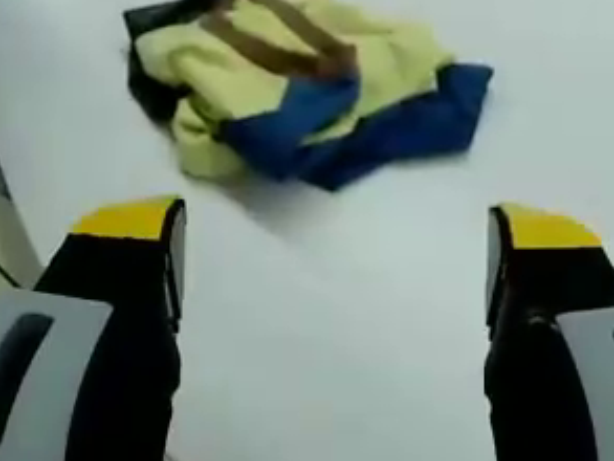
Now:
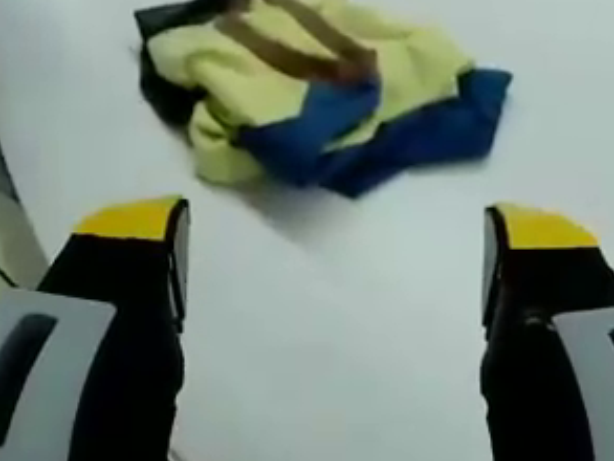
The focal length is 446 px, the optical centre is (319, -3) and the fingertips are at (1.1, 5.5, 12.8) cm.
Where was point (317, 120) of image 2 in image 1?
[296, 114]
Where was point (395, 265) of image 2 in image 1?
[375, 257]
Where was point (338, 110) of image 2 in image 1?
[317, 104]
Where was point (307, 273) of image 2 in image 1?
[290, 266]
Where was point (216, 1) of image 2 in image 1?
[203, 0]
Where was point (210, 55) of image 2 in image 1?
[192, 51]
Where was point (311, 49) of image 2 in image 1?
[292, 45]
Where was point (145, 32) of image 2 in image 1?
[134, 31]
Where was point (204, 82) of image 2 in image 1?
[188, 79]
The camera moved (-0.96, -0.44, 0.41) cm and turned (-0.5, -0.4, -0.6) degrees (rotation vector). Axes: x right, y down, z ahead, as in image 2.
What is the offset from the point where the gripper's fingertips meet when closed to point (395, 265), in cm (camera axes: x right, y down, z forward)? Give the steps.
Match in image 1: (375, 257)
Lens distortion: too large to triangulate
Depth ~ 18.5 cm
Right of the camera ~ 3.6 cm
Down from the camera ~ 12.9 cm
Offset = (right, down, depth) - fingertips = (3.6, 12.9, 18.5) - (1.1, 5.5, 12.8) = (2.5, 7.4, 5.7) cm
If I closed now, would that point be between the fingertips? no
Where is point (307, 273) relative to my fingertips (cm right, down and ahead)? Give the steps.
Match in image 1: (290, 266)
Lens distortion: too large to triangulate
Depth ~ 18.8 cm
Right of the camera ~ -0.6 cm
Down from the camera ~ 13.5 cm
Offset = (right, down, depth) - fingertips = (-0.6, 13.5, 18.8) - (1.1, 5.5, 12.8) = (-1.7, 8.0, 6.0) cm
If I closed now, would that point be between the fingertips? no
